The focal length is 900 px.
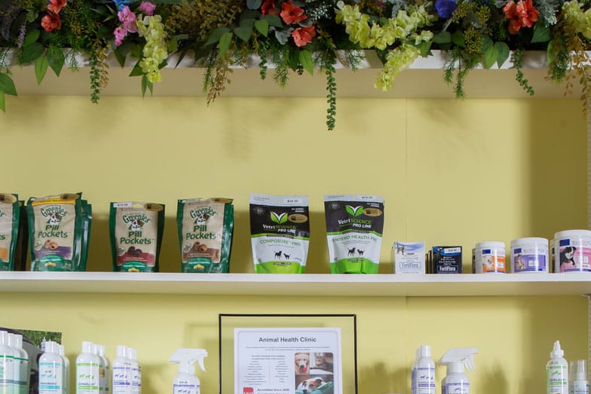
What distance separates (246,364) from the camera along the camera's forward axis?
7.68 feet

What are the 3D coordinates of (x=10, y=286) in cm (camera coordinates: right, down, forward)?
(-74, 24, 235)

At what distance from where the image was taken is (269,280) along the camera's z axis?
2.22m

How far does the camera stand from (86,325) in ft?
8.08

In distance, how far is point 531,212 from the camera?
100 inches

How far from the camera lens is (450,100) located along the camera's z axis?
2.57 metres

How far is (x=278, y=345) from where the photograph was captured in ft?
7.73

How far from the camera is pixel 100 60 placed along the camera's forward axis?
221cm

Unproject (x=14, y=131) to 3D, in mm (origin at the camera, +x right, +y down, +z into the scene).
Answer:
(-783, -181, 2506)

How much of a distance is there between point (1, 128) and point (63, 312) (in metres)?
0.54

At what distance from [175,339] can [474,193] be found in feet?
3.02

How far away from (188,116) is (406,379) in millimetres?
945

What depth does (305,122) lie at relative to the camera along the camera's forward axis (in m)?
2.54

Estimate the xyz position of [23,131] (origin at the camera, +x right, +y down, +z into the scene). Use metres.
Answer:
(-0.76, -0.18, 2.51)

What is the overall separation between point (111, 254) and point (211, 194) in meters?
0.32

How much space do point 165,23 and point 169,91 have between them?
30 cm

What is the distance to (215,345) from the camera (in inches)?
96.9

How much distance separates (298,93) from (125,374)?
0.89 m
